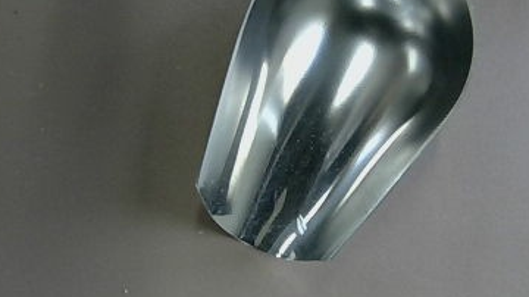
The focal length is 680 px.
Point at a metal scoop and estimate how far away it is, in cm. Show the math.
Pixel: (335, 147)
Opposite edges: (247, 9), (468, 79)
Span in the image = sqrt((468 - 247)^2 + (79 - 9)^2) = 232 px
Actual span: about 9.8 cm
Depth = focal length * actual span / span in the image = 680 * 9.8 / 232 = 28.7 cm
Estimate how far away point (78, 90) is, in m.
0.313
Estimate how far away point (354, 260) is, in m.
0.320
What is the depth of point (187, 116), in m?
0.317
